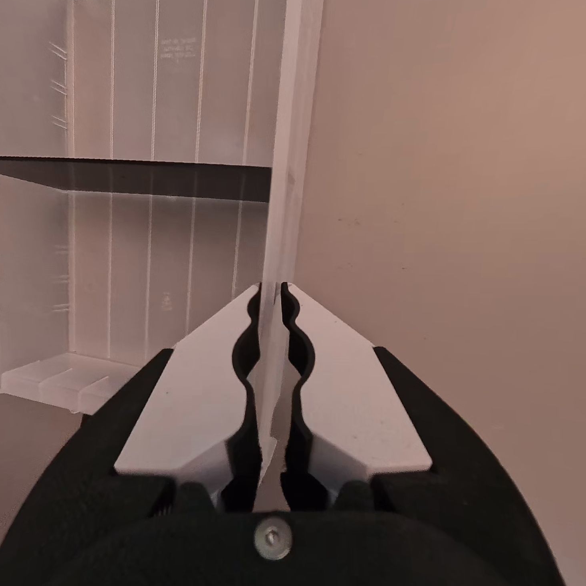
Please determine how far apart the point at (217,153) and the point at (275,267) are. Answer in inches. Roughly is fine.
5 inches
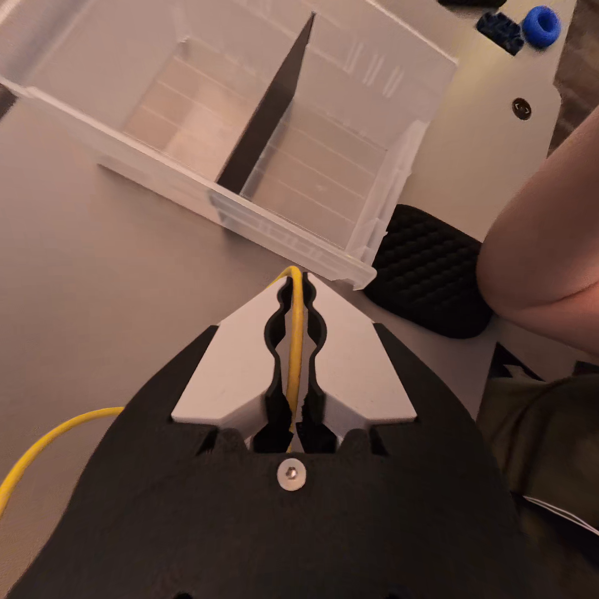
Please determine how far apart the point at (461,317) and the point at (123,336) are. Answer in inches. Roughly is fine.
14 inches
